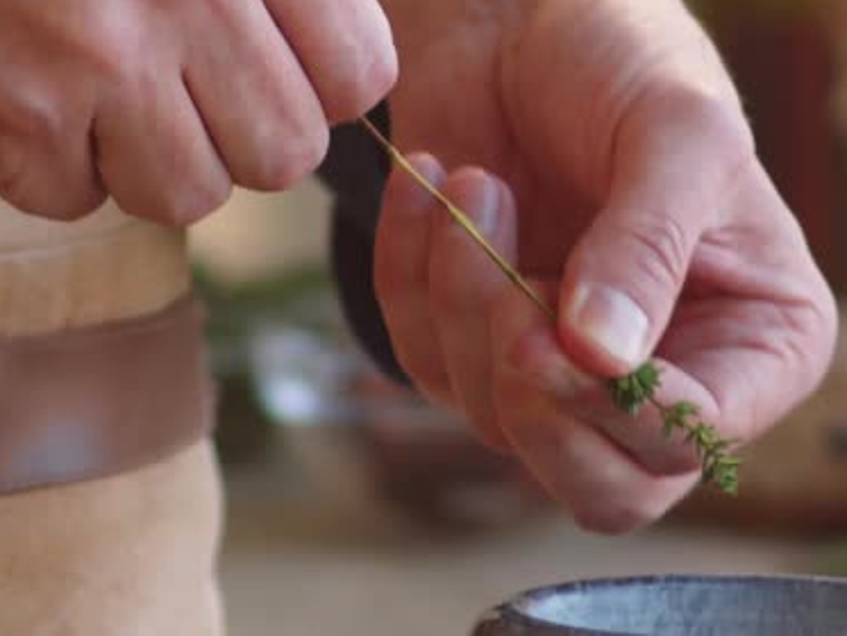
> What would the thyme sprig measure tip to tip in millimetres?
around 115 millimeters
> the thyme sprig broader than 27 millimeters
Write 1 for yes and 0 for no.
0
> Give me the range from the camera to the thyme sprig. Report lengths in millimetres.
around 920 millimeters
